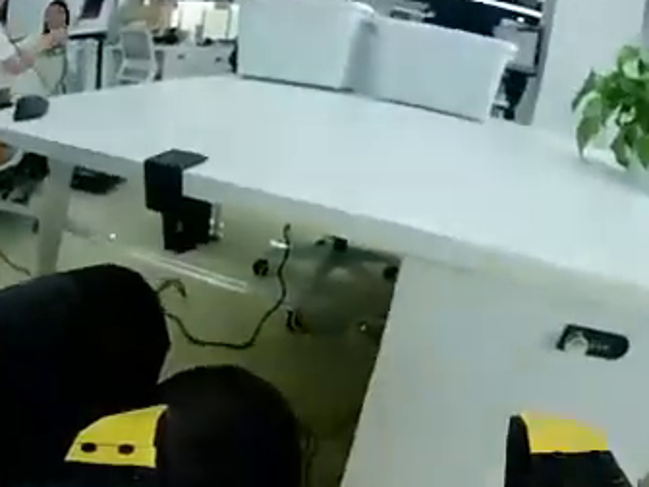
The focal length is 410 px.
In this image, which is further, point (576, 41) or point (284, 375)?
point (576, 41)

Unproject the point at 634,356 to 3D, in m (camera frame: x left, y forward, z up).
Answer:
(-0.292, 0.295, -0.114)

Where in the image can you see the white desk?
(483,190)

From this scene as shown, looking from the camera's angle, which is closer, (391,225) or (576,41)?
(391,225)

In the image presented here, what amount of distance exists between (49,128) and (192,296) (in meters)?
1.00

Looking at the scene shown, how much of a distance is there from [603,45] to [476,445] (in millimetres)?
3144

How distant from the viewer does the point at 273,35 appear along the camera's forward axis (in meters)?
1.13

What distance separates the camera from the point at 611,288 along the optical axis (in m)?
0.28

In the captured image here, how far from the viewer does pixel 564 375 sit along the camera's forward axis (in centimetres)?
32.9

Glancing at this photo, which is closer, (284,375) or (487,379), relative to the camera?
(487,379)

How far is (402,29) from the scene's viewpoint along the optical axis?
39.41 inches

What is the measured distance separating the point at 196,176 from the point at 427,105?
0.90 metres

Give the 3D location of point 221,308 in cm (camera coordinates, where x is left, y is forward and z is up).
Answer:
(36.3, 138.9, -22.9)

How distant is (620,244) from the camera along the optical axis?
1.163 feet

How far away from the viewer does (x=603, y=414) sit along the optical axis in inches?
13.05

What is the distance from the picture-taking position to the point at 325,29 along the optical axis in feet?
3.52

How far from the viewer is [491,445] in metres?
0.39

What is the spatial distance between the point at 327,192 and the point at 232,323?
3.438 feet
